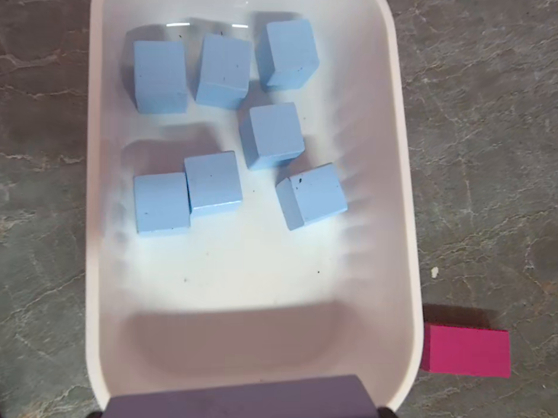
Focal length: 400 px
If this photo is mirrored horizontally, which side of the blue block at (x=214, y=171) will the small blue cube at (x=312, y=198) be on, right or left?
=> left
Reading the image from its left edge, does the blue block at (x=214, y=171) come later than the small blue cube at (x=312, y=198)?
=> no
